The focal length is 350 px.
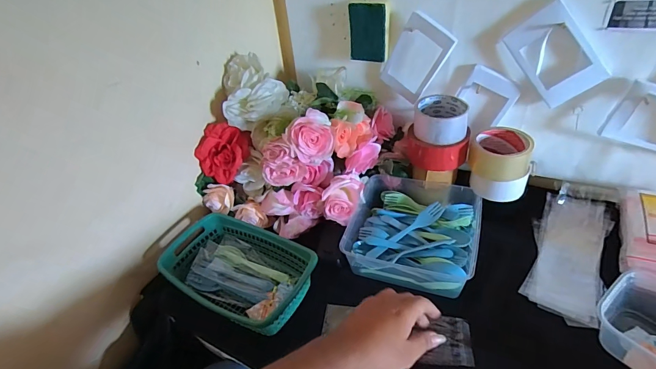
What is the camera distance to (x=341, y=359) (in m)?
0.352

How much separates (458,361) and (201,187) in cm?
52.3

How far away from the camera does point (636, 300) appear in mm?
488

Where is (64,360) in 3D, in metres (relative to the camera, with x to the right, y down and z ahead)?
(-0.406, 0.271, 0.544)

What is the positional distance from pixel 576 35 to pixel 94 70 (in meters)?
0.685

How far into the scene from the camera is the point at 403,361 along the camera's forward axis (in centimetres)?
38.4

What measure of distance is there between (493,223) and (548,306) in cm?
16.0

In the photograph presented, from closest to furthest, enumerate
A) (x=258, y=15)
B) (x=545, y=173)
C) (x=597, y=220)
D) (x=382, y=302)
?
(x=382, y=302) → (x=597, y=220) → (x=545, y=173) → (x=258, y=15)

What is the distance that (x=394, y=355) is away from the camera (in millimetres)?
379

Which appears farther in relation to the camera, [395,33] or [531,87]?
[395,33]

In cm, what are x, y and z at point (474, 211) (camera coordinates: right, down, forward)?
(24.7, 4.5, 59.7)

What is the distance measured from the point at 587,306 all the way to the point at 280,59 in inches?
28.62

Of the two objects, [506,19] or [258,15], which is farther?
[258,15]

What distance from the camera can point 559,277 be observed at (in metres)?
0.536

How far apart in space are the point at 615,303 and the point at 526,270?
0.114 m

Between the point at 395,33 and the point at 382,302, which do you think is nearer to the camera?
the point at 382,302

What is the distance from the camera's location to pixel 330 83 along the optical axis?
691mm

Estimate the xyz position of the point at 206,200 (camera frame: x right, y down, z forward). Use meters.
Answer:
(-0.240, 0.032, 0.699)

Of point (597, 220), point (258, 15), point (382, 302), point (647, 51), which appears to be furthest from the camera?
point (258, 15)

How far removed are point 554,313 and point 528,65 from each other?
14.93 inches

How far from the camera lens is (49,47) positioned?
1.359 ft

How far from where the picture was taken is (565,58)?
0.539 m

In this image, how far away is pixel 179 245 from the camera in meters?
0.610
